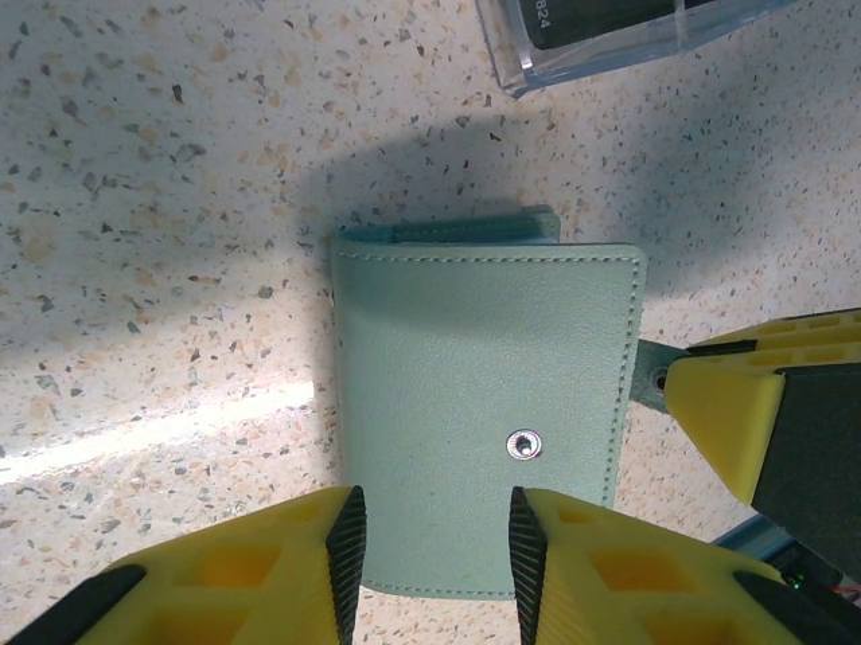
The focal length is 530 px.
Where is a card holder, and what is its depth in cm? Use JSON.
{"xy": [486, 332], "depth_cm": 12.7}
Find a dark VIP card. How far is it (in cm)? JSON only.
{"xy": [557, 23], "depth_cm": 13.1}
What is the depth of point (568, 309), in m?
0.124
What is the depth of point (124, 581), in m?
0.060
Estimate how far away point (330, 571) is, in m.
0.068
